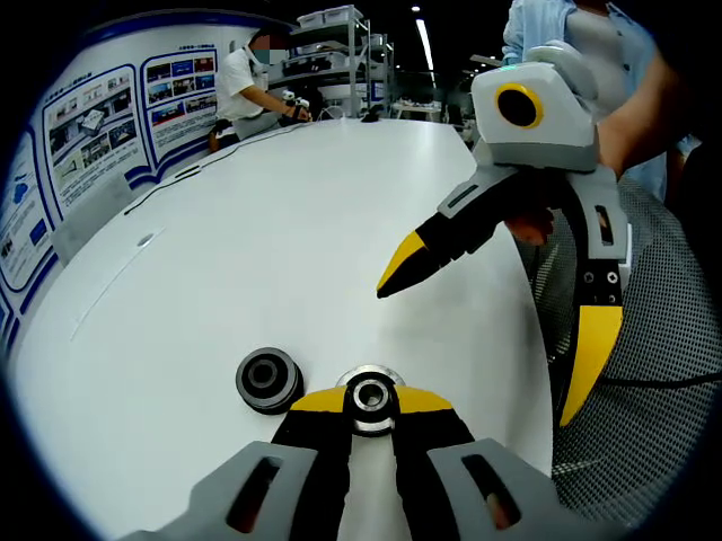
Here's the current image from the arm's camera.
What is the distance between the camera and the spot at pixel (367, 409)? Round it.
4 in
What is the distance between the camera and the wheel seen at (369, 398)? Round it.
5 in
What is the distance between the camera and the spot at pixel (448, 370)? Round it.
6 in
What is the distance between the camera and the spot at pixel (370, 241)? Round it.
10 in
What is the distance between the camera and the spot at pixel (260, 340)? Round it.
7 in
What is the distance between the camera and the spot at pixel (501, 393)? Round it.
5 in
